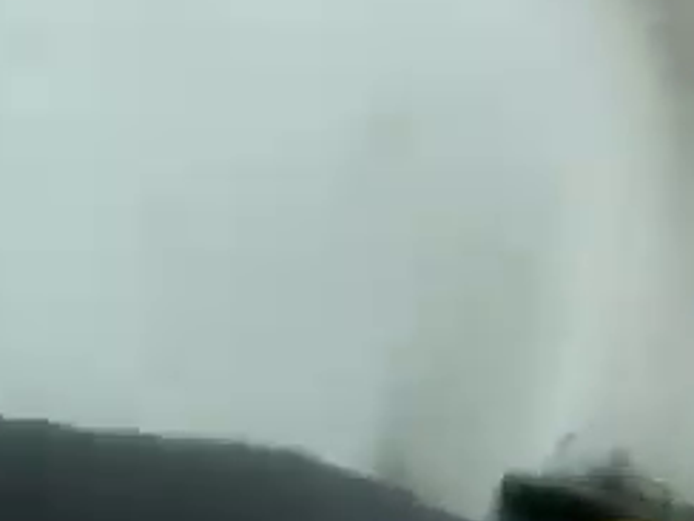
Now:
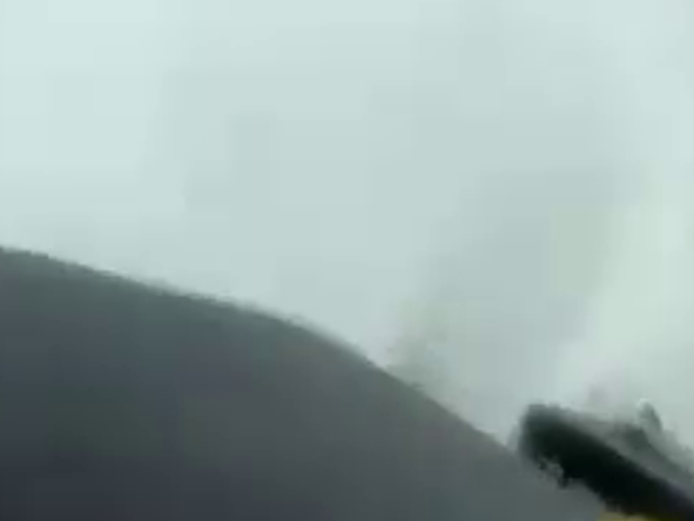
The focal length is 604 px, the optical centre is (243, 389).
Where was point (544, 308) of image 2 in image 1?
[502, 385]
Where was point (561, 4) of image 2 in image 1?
[477, 90]
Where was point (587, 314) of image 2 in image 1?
[543, 380]
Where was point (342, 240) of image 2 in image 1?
[308, 362]
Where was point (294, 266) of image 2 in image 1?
[267, 394]
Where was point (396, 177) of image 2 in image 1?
[350, 292]
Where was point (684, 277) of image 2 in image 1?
[627, 320]
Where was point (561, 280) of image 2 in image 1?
[514, 354]
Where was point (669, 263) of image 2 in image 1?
[612, 311]
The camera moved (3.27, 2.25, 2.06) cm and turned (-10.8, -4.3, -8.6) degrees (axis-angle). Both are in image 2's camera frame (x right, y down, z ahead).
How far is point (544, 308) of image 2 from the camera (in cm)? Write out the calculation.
Match in image 1: (502, 385)
Lens distortion: too large to triangulate
Estimated depth ≈ 102.6 cm
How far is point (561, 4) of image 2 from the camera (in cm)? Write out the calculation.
Match in image 1: (477, 90)
Lens distortion: too large to triangulate
Estimated depth ≈ 68.4 cm
